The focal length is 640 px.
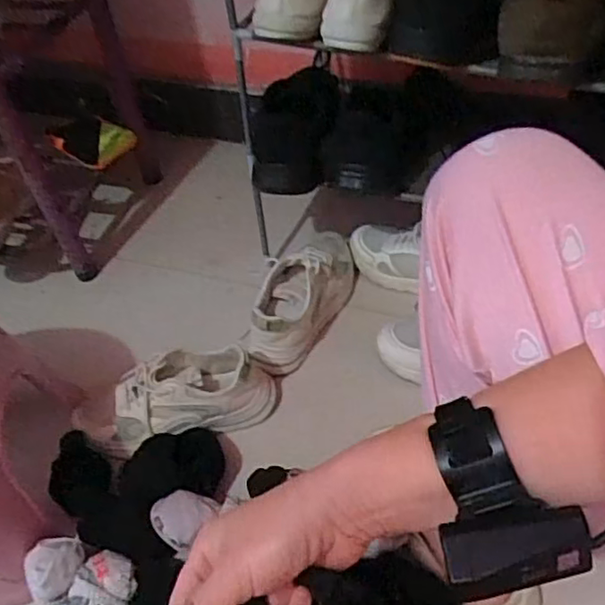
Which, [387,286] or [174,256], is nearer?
[387,286]

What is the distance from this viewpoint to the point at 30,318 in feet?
3.42

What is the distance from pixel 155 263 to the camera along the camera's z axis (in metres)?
1.06

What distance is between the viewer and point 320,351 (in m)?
0.88

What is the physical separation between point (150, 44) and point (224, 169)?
25.7 centimetres

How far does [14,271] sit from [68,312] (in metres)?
0.11

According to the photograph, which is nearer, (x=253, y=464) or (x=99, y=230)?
(x=253, y=464)

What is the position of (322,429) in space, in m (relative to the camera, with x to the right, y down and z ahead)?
(0.025, 0.160, 0.802)

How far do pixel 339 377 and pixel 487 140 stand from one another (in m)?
0.50

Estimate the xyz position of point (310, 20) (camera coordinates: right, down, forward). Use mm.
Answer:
(9, -321, 723)

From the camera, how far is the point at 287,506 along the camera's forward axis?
351mm

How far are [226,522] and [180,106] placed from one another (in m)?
1.08

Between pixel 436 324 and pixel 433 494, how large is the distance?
6.40 inches

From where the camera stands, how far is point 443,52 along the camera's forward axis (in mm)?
759

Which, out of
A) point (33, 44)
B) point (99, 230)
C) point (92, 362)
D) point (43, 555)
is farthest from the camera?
point (99, 230)

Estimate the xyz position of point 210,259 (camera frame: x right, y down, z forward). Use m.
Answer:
(-0.151, -0.072, 1.050)

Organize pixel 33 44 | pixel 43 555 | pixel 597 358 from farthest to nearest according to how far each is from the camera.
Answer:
pixel 33 44, pixel 43 555, pixel 597 358

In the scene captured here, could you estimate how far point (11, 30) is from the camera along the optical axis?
39.99 inches

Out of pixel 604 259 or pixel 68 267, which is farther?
pixel 68 267

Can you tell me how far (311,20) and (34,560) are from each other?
656 mm

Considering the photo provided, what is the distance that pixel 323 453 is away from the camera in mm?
792

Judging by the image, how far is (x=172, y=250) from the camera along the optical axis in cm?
107.4

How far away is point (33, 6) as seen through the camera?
98.4 cm
